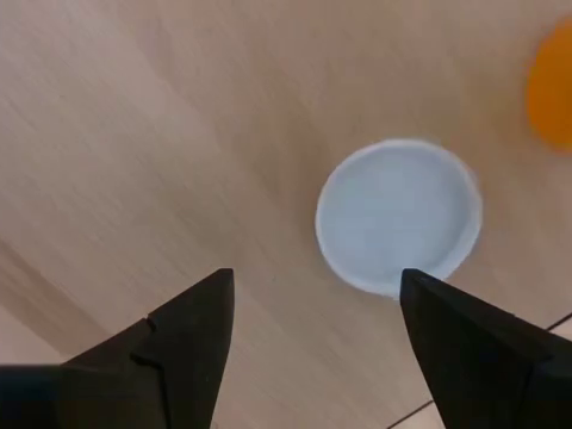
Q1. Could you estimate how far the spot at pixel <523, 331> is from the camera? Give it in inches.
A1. 2.7 in.

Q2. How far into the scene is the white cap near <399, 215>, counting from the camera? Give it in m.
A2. 0.119 m.

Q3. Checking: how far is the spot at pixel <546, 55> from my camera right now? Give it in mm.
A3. 102 mm.

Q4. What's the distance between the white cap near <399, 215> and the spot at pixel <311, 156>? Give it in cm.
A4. 3.3 cm.

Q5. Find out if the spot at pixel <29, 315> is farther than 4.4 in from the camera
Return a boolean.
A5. True

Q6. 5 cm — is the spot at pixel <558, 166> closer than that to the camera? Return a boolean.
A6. False

